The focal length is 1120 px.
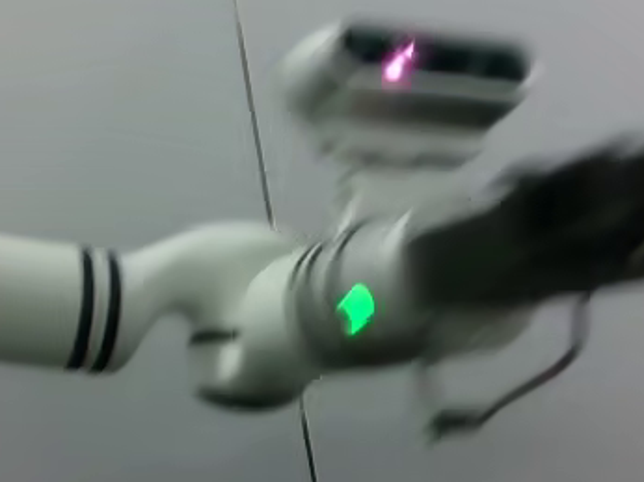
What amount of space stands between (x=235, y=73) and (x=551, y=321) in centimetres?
29.4

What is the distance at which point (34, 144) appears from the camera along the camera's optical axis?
2.505ft

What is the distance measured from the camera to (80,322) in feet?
1.603

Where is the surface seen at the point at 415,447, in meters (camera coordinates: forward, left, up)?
(0.828, -0.069, -0.152)

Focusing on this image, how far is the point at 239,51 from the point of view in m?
0.788

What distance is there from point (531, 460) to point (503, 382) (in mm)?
64

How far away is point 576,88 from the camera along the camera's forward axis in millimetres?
836

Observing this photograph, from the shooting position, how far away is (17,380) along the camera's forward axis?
30.36 inches

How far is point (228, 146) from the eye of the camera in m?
0.789

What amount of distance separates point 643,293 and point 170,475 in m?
0.373

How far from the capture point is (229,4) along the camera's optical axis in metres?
0.785

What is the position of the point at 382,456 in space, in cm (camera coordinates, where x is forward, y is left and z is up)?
(82.3, -4.5, -15.9)

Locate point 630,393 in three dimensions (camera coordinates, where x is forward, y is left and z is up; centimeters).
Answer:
(85.8, -22.9, -11.5)

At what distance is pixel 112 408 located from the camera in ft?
2.574

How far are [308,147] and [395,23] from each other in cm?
10.5

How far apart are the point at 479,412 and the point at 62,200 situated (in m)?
0.339

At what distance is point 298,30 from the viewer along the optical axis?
0.794 m

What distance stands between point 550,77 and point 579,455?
0.279 metres
